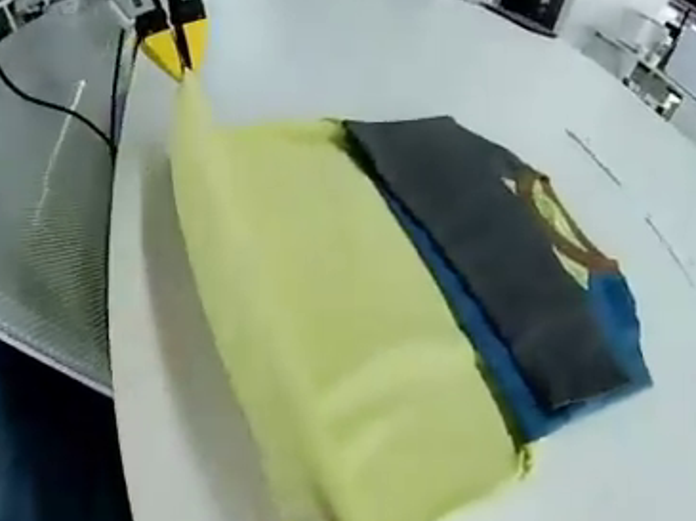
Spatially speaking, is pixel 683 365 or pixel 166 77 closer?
pixel 683 365

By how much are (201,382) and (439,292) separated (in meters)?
0.16

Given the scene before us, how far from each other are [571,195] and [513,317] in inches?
8.47

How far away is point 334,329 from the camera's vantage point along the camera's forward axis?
0.788ft

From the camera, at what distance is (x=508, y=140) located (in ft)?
1.45

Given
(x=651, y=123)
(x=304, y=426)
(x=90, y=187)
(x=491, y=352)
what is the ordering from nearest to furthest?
(x=304, y=426), (x=491, y=352), (x=90, y=187), (x=651, y=123)

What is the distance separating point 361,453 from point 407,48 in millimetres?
625

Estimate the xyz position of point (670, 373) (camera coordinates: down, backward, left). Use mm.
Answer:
(79, -261, -283)

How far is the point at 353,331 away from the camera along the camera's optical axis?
24.1 cm

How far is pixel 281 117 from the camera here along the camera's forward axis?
395mm

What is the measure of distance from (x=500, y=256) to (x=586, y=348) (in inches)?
3.80

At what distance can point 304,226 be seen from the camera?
293mm

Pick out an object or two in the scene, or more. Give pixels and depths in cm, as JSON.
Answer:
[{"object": "garment", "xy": [327, 331], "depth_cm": 23.8}]

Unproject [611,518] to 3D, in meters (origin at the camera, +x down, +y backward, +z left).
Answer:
(0.152, -0.177, -0.172)

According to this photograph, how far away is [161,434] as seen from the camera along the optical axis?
0.18 m

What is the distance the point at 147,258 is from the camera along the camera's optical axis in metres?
0.26

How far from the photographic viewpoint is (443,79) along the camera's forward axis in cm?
53.5

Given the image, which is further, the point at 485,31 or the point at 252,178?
the point at 485,31
